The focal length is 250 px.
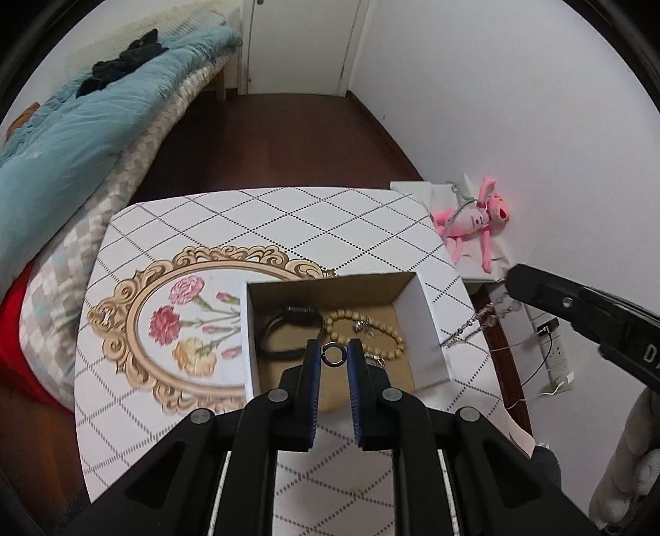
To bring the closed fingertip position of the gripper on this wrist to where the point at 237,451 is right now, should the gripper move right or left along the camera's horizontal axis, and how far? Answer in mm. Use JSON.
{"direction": "left", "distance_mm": 24}

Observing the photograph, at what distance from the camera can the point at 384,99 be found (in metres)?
1.328

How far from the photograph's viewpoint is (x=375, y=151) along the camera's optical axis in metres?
1.368

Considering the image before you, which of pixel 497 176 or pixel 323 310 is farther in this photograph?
pixel 497 176

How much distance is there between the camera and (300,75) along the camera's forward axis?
1596 millimetres

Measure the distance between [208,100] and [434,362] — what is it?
229.3 cm

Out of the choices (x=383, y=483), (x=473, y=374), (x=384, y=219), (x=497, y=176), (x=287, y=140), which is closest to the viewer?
(x=383, y=483)

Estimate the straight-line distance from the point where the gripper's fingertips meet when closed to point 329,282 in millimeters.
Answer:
120

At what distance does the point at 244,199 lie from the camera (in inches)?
14.54

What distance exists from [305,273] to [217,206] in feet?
0.598

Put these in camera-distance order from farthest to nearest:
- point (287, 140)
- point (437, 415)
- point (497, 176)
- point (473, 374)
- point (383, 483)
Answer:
point (287, 140), point (497, 176), point (473, 374), point (383, 483), point (437, 415)

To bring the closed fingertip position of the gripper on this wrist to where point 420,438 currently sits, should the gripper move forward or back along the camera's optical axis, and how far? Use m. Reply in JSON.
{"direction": "back", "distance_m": 0.073}

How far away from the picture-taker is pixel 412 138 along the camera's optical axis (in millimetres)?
1166

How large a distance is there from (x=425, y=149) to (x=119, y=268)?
1.286 metres

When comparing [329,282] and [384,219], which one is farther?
[384,219]

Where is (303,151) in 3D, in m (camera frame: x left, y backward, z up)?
(0.152, -1.225, 0.687)

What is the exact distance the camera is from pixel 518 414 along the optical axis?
0.648 meters

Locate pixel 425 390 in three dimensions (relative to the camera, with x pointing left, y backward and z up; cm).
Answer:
(-11.2, -26.6, -13.1)

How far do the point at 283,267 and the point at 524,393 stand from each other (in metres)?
0.927

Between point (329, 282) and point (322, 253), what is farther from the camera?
point (322, 253)

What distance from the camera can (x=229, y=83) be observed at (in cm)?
149.0

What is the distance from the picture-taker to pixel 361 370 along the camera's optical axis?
0.094 m

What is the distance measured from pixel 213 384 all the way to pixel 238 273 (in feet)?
0.460

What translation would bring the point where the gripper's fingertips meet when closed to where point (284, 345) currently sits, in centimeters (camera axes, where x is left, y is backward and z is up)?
(5.2, -13.5, -3.7)

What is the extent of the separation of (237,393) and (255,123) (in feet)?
5.319

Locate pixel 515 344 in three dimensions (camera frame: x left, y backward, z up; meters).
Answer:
(-0.657, -0.709, -0.229)

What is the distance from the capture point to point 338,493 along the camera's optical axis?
192mm
